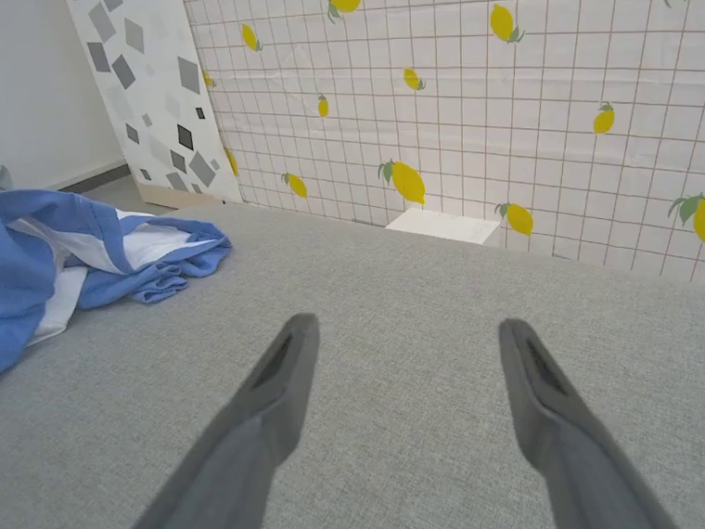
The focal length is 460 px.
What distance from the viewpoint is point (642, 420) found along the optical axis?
0.714 ft

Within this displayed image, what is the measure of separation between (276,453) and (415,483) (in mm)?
153

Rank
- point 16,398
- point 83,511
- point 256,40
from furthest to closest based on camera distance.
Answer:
point 256,40 → point 16,398 → point 83,511

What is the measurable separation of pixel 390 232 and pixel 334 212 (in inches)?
28.79

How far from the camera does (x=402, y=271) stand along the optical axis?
387 mm

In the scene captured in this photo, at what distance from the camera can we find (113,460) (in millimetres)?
256

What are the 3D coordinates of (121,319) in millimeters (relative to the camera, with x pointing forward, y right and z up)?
(382, -185, -45)

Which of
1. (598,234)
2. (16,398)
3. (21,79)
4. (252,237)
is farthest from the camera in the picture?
(21,79)

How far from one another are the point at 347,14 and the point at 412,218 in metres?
0.418

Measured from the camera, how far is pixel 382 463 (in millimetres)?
224

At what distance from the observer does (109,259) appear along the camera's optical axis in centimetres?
38.2

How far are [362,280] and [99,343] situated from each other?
205 millimetres

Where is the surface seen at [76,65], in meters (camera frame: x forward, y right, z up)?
(1.818, -1.031, 0.746)

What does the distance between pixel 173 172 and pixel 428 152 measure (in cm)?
92.1

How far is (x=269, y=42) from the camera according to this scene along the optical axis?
1.050 metres

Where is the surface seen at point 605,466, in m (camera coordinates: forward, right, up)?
(0.066, 0.039, -0.031)

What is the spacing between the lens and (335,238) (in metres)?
0.473

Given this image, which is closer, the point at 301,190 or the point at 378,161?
the point at 378,161

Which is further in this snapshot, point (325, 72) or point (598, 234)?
point (325, 72)

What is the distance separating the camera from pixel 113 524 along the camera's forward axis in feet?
0.731

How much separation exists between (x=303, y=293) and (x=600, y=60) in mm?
630

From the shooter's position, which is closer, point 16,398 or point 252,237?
point 16,398

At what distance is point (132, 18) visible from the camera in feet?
4.165
